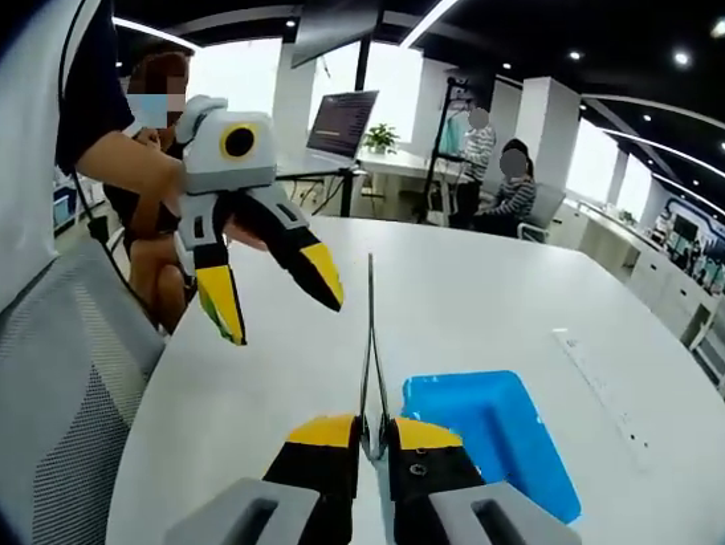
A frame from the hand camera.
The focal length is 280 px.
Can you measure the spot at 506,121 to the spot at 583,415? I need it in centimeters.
approx 475.8 cm

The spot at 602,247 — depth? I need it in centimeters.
That's 216.1 cm.

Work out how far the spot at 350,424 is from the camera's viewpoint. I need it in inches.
Maybe 3.7 in.

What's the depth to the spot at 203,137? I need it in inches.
That's 6.4 in.

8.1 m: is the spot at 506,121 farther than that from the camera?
Nope.

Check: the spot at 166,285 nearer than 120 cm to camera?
Yep.

